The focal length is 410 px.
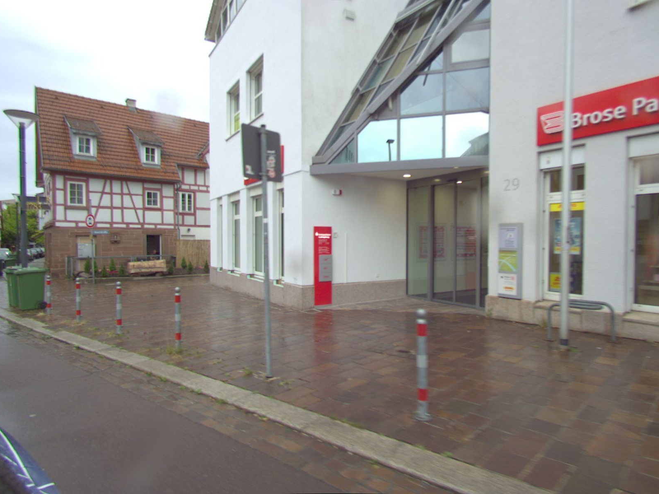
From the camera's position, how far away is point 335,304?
9.81m

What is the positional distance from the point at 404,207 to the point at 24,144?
10.4 metres

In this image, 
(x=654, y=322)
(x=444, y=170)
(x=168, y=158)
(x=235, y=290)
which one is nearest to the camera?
(x=654, y=322)

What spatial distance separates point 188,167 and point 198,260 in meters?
6.27

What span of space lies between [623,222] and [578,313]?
1549 mm

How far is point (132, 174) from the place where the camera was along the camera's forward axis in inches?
936

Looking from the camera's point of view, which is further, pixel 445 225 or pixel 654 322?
pixel 445 225

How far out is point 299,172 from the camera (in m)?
9.48

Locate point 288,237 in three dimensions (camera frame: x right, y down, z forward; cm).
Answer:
(-99, -23, 997)

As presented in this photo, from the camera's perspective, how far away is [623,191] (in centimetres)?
613

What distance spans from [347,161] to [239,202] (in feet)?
18.7

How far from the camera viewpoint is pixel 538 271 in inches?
286

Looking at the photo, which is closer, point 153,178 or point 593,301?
point 593,301

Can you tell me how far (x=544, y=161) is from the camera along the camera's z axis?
23.7 ft

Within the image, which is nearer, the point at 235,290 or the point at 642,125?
the point at 642,125

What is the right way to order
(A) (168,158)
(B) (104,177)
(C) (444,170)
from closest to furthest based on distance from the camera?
(C) (444,170) → (B) (104,177) → (A) (168,158)

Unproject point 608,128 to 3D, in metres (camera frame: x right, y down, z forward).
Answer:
(4.33, -1.79, 6.28)

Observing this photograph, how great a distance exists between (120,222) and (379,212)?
61.5ft

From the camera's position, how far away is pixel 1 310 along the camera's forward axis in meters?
10.8

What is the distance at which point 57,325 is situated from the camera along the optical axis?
8.27 m

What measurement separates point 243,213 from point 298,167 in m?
4.06

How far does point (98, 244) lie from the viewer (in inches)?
906

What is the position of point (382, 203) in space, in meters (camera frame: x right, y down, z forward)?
(1.36, -1.08, 10.51)
